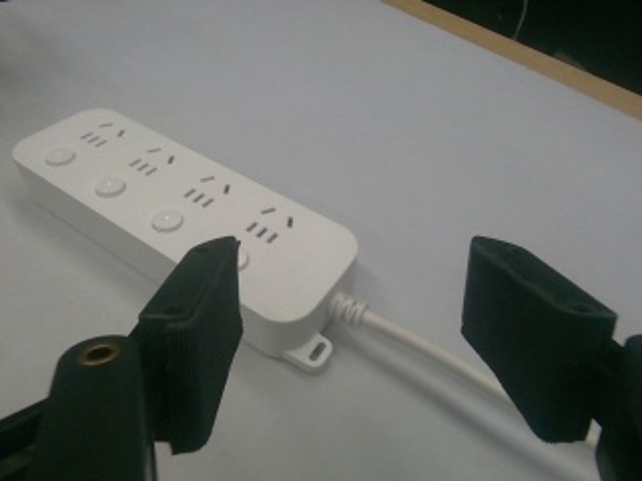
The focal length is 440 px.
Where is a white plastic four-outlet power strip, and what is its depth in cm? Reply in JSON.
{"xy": [143, 195], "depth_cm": 23.1}
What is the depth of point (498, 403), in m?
0.196
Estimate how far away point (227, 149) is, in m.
0.314
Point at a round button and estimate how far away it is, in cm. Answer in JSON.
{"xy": [167, 221], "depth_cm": 21.6}
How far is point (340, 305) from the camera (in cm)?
20.2
